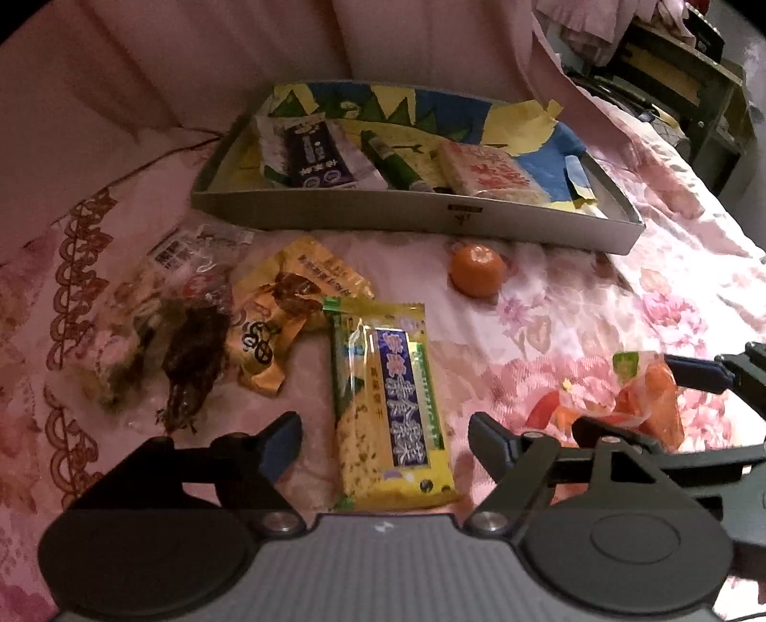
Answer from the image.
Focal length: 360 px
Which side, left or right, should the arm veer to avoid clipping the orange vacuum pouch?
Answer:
Left.
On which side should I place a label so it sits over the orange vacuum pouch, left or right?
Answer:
Right.
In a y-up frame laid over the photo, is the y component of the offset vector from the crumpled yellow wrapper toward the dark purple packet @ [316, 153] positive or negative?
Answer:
Positive.
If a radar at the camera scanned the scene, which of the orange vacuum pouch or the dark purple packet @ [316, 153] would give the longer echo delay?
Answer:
The dark purple packet.
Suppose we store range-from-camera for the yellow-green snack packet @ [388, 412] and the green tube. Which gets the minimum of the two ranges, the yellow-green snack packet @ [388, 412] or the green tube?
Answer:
The yellow-green snack packet.
